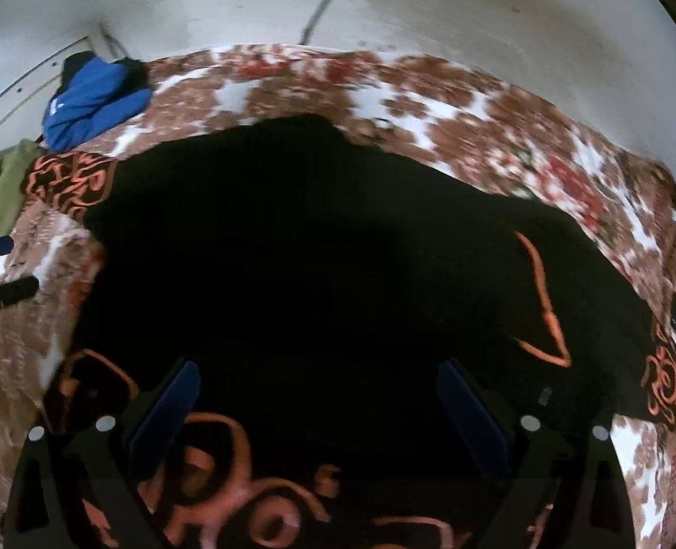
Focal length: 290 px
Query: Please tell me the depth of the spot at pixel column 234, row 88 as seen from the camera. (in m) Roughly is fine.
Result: 0.47 meters.
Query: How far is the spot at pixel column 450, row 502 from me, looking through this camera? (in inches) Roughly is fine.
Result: 6 inches.
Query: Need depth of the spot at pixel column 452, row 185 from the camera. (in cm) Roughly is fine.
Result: 31 centimeters.
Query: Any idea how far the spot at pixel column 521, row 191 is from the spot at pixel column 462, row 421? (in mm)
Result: 440 millimeters.
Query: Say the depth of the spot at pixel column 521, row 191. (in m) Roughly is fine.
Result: 0.39 meters.
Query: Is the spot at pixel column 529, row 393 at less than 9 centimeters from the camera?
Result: Nope.
